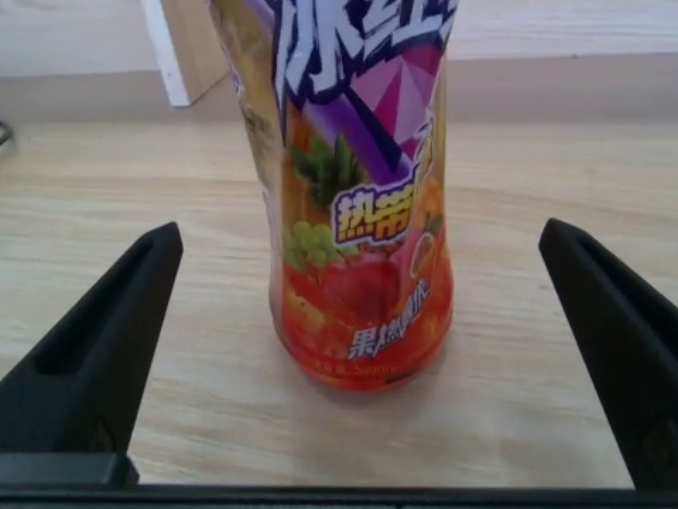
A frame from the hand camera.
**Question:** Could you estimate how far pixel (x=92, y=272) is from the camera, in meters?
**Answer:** 0.242 m

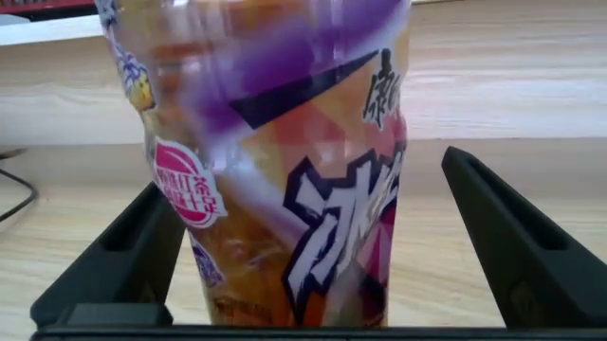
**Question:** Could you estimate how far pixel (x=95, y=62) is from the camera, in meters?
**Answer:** 0.452 m

